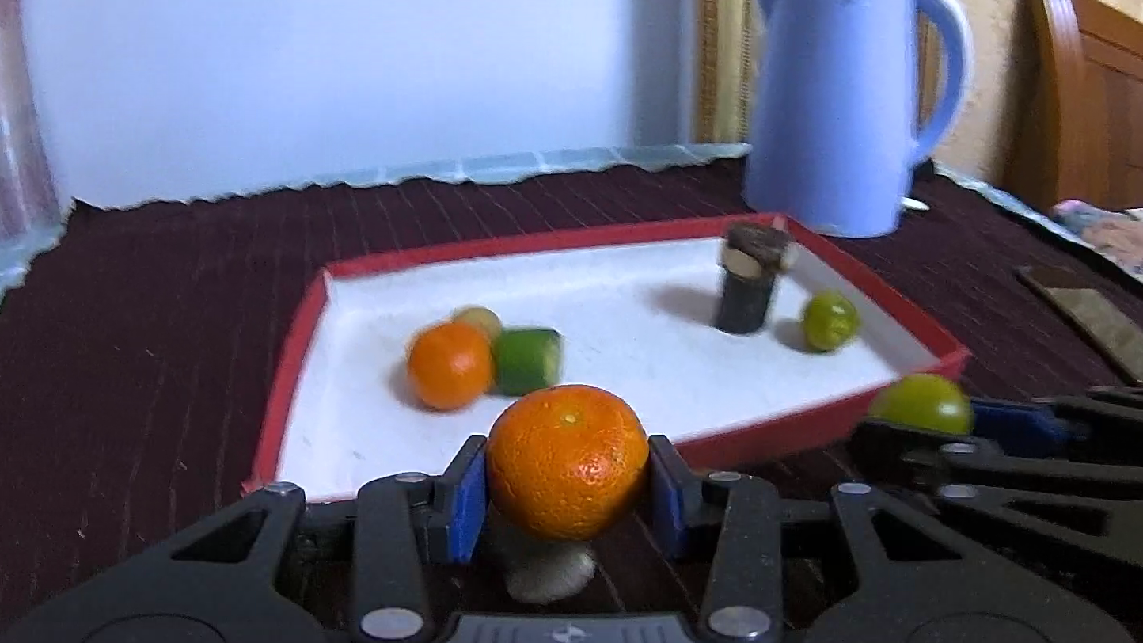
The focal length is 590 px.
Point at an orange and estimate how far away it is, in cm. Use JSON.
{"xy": [566, 453], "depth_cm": 12.9}
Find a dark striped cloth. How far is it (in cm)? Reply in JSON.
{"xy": [100, 421], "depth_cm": 25.4}
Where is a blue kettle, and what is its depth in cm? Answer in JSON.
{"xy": [834, 138], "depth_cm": 43.4}
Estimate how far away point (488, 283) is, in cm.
36.5
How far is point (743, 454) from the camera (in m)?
0.227
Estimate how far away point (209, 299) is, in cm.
37.8
